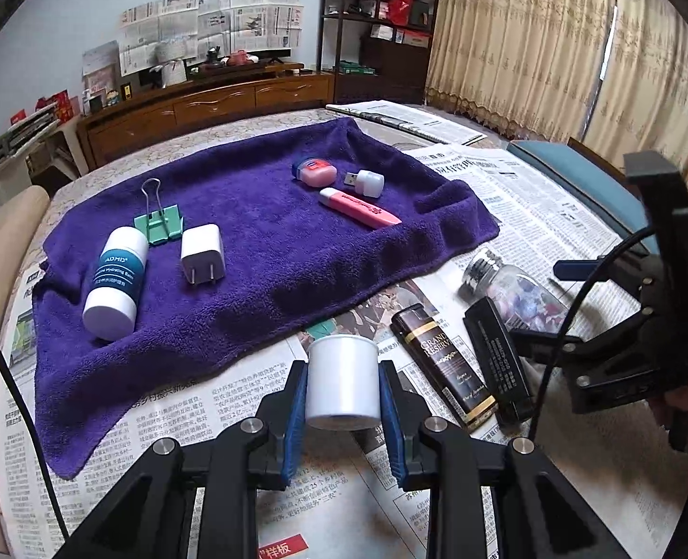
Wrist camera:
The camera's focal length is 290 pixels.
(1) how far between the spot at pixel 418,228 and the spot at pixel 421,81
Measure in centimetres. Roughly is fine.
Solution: 289 cm
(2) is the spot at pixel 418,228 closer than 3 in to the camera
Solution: nope
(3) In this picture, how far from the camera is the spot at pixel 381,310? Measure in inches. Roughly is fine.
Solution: 7 in
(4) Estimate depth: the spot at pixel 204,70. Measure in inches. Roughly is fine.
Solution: 54 in
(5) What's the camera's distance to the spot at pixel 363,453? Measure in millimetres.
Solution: 119 mm
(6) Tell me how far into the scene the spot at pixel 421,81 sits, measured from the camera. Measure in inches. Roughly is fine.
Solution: 90 in
